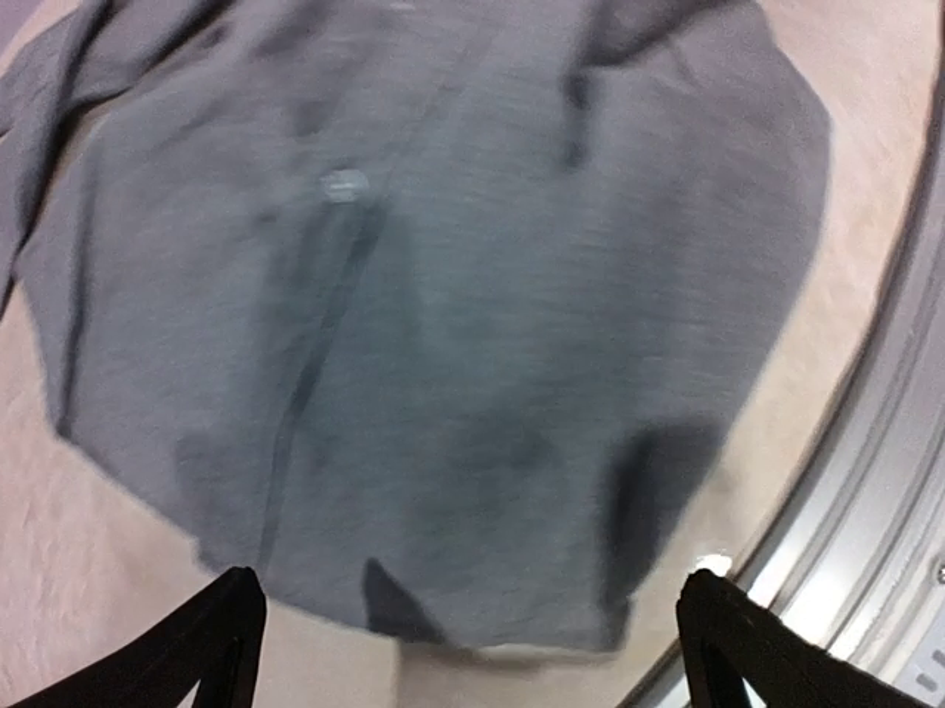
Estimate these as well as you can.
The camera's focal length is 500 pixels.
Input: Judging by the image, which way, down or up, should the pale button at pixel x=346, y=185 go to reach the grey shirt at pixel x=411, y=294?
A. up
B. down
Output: B. down
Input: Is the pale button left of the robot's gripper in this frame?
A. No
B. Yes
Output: B. Yes
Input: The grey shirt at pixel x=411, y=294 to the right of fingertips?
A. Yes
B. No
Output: B. No
